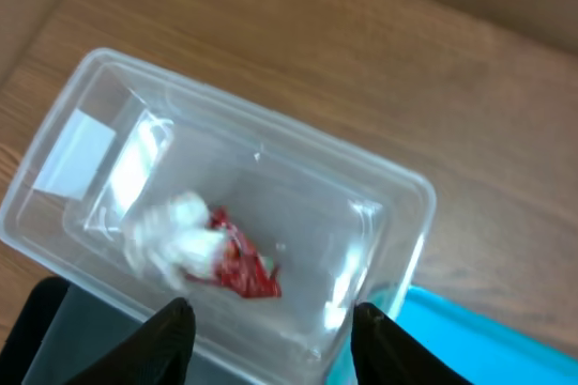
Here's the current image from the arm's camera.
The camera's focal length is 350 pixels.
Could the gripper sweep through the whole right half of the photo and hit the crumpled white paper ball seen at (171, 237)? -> no
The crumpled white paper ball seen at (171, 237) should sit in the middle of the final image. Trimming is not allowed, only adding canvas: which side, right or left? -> left
